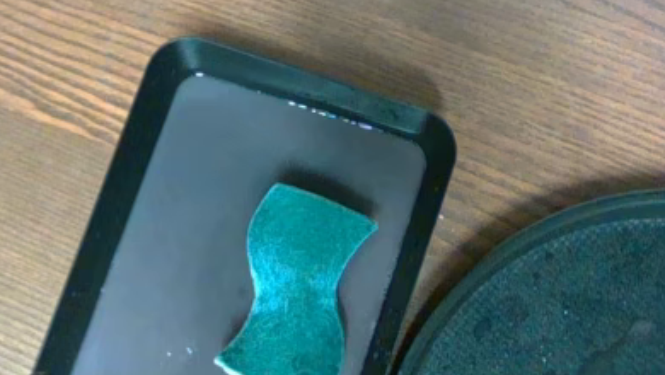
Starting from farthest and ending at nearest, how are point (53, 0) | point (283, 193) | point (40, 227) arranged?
point (53, 0)
point (40, 227)
point (283, 193)

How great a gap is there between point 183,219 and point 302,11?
160mm

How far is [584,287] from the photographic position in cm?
35.0

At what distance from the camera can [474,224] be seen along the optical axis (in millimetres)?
358

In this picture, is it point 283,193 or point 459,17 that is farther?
point 459,17

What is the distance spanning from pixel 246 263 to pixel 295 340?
6.1 centimetres

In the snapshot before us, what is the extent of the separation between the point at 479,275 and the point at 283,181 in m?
0.133

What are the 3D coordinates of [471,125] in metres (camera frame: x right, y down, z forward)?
(0.088, -0.040, 0.368)

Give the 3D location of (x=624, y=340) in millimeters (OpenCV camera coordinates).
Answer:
(174, 92, 347)

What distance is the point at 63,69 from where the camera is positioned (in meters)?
0.361

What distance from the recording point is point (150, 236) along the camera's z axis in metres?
0.344

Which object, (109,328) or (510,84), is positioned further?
(510,84)

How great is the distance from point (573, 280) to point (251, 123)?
0.728ft

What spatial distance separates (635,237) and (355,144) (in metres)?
0.180

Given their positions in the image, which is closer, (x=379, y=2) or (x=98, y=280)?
(x=98, y=280)

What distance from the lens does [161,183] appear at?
0.350m

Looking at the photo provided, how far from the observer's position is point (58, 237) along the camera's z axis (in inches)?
13.48

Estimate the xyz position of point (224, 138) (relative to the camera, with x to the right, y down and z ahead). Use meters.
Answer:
(-0.071, -0.031, 0.357)

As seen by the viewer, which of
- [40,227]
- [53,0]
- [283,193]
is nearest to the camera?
[283,193]

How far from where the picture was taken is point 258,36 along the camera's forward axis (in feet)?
1.217

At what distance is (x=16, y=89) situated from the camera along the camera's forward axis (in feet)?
1.170

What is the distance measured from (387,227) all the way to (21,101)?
0.847 feet

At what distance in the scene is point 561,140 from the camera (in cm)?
37.0
